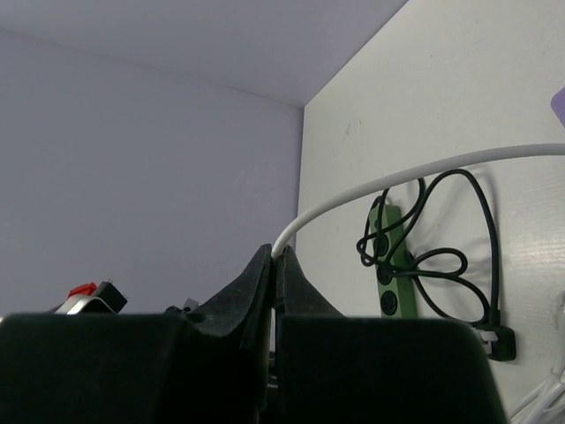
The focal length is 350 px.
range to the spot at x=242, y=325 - 69 mm
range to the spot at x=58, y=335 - 33 mm
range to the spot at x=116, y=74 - 846 mm
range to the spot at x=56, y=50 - 804 mm
